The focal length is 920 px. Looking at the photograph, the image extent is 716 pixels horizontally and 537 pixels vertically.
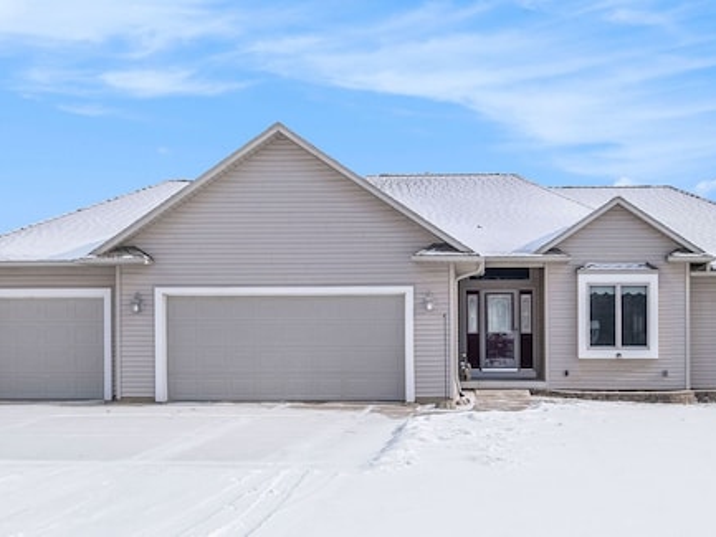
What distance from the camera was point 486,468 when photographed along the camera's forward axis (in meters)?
9.64

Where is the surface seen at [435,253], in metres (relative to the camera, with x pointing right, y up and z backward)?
(1.33, 0.26, -15.74)

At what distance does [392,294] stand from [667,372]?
5856 millimetres

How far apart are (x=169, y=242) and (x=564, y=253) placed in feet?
24.5

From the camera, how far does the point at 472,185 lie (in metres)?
22.6

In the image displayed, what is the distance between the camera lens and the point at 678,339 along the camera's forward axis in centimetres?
1763

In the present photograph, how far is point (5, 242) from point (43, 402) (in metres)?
3.36

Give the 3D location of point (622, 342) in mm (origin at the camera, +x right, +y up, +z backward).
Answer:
(5150, -1451, -17631)

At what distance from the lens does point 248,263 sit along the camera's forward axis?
16480 millimetres

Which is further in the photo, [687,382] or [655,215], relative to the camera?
[655,215]

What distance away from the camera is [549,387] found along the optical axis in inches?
706

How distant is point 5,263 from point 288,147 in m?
5.64

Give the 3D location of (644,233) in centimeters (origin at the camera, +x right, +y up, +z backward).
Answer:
(558, 68, -1765)

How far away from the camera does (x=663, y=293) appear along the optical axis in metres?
17.5

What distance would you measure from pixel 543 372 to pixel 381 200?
5384 mm

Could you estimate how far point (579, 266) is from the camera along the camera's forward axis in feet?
58.3

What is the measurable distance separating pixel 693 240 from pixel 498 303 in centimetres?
441

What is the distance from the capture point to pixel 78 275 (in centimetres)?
1735

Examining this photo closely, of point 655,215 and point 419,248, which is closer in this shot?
point 419,248

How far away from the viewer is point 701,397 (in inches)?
707

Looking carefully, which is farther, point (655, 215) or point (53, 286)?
point (655, 215)
